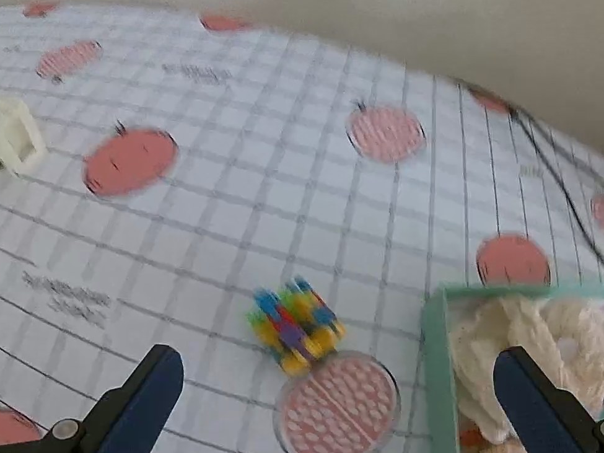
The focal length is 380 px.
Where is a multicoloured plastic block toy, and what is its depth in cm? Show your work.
Pixel: (294, 323)
Opposite edges: (270, 292), (321, 358)
Apparent span = sqrt((321 - 270)^2 + (358 - 292)^2) = 83 px
Actual span: about 4.0 cm
Depth = focal length * actual span / apparent span = 380 * 4.0 / 83 = 18.3 cm
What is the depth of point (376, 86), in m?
0.329
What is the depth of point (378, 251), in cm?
24.4
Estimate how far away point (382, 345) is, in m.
0.214
